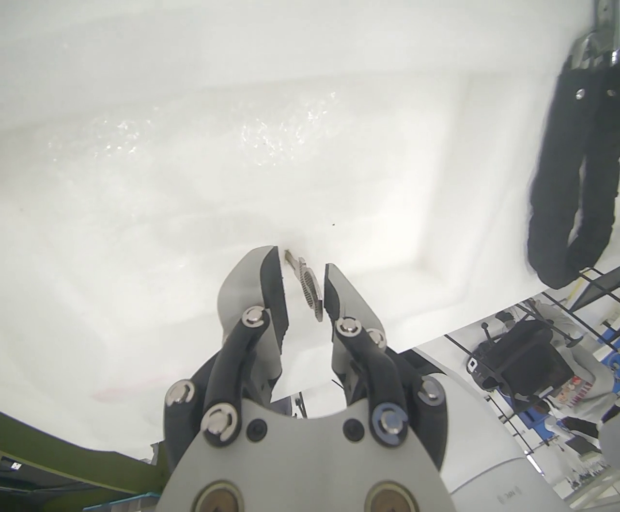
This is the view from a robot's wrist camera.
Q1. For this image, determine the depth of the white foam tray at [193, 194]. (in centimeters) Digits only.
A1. 12.2

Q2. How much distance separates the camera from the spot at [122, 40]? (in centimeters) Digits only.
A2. 8.4

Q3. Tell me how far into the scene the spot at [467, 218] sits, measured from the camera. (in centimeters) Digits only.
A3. 18.4

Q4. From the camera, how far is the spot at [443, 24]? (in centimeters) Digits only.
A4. 10.4

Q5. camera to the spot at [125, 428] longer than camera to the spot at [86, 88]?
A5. yes

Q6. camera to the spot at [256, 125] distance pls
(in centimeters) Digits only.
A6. 11.1

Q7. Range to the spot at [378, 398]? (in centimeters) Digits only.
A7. 6.4

